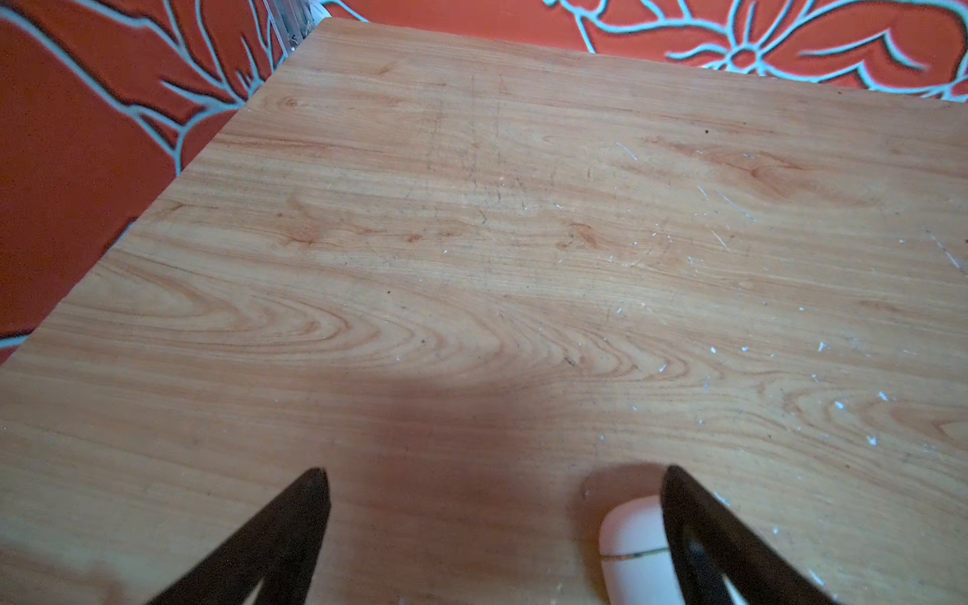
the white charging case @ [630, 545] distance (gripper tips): 7.0 centimeters
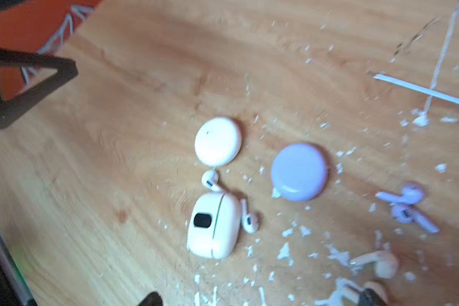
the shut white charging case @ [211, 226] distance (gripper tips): 13.3 centimeters
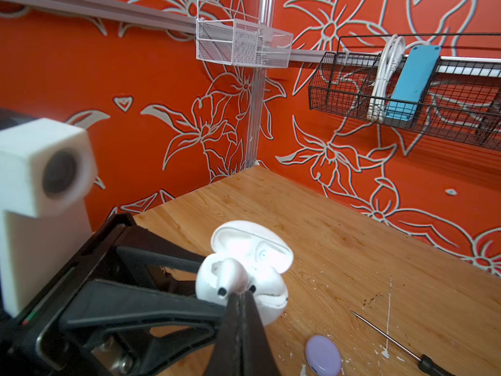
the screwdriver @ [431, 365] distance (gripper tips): 39.9 centimeters
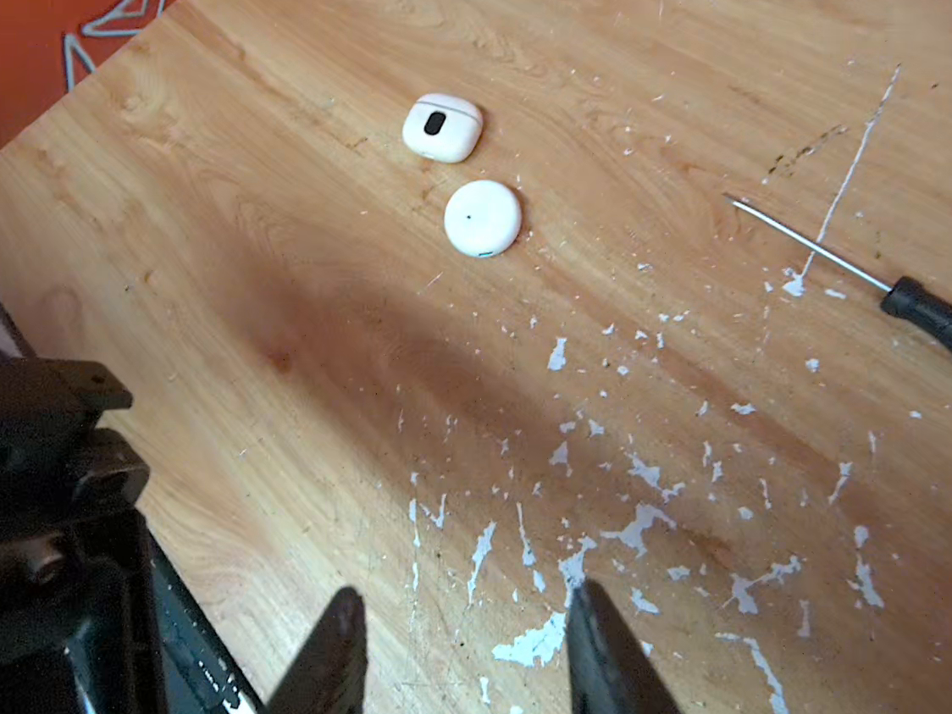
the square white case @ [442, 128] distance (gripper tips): 33.3 centimeters
